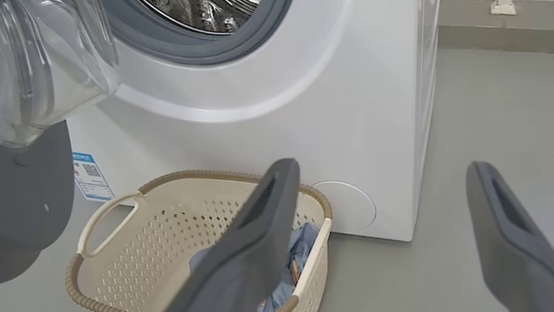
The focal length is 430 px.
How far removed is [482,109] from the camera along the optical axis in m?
0.855

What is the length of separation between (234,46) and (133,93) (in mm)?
179

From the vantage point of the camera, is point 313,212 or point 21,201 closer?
point 21,201

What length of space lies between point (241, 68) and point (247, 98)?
0.042 metres

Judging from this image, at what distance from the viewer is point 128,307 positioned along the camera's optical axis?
0.612m

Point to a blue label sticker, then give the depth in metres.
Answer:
(92, 177), 0.773 metres

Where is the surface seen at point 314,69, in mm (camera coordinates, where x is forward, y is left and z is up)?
(483, -42, 99)

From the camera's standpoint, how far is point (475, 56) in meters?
1.044

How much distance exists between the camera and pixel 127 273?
0.617m

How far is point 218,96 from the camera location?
0.583 m

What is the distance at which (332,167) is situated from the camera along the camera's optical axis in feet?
1.850

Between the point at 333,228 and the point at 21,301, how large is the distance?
0.443 m

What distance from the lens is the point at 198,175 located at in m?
0.647

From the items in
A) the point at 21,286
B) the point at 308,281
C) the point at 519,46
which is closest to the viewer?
the point at 308,281

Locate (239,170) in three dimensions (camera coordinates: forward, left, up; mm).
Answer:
(634, 51, -19)

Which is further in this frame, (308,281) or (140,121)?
(140,121)

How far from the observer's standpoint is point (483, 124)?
81.0 centimetres
